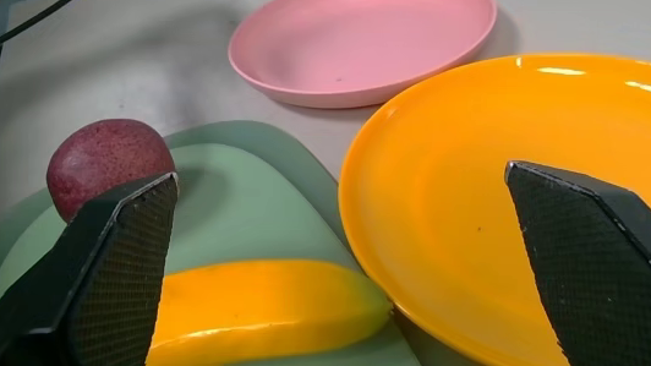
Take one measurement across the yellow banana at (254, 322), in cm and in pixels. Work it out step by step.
True size ≈ 3.6 cm
Opposite edges: (239, 262), (263, 357)
Size in the image = √((263 − 239)² + (357 − 262)²) = 98 px
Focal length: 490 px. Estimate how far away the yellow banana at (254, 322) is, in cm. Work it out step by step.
Depth = focal length × true size ÷ size in the image = 490 × 3.6 ÷ 98 = 18.0 cm
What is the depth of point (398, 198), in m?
0.233
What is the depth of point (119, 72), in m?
0.427
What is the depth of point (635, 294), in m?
0.065
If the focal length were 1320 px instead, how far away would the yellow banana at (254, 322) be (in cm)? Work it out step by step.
Depth = focal length × true size ÷ size in the image = 1320 × 3.6 ÷ 98 = 48.5 cm
